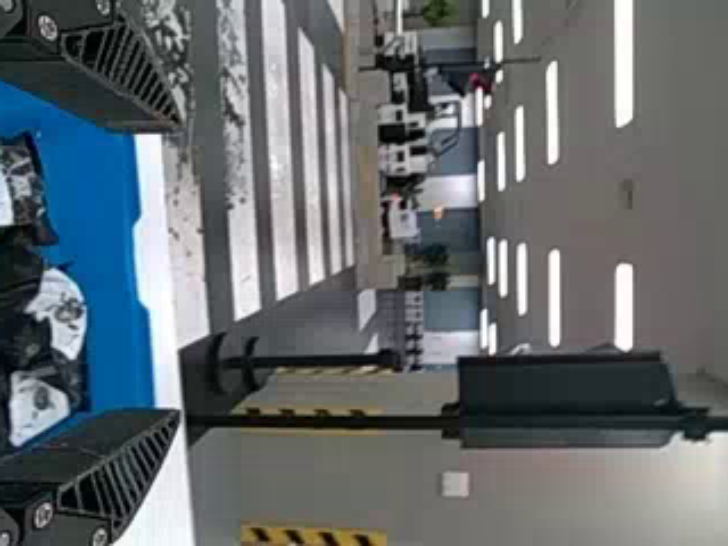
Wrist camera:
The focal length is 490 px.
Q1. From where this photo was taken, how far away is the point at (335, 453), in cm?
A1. about 254.9 cm

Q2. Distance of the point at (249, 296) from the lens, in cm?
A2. about 297.6 cm

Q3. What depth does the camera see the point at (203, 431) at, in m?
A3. about 2.320 m

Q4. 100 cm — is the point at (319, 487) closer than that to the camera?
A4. no

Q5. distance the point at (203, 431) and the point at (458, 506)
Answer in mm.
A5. about 1319 mm

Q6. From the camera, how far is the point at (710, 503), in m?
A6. about 2.308 m

